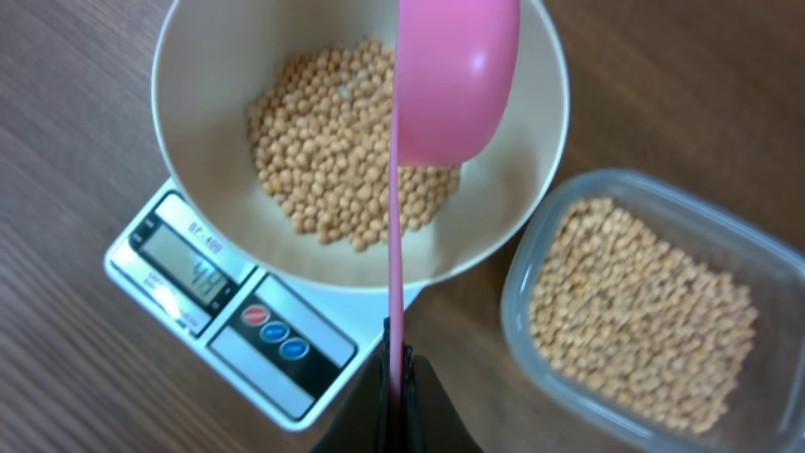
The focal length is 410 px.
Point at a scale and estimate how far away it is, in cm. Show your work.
Pixel: (286, 335)
Endpoints: (145, 205), (352, 376)
Size in the image = √((352 - 145)² + (376 - 205)²) = 268 px
Physical size ≈ 15.2 cm
Distance from the camera = focal length × physical size / size in the image = 410 × 15.2 / 268 = 23.3 cm
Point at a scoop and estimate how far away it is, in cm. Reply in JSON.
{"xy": [457, 33], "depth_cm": 10.6}
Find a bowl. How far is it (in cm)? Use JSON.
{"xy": [228, 39], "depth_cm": 19.5}
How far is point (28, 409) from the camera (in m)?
0.228
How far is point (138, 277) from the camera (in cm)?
22.8
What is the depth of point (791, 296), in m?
0.216
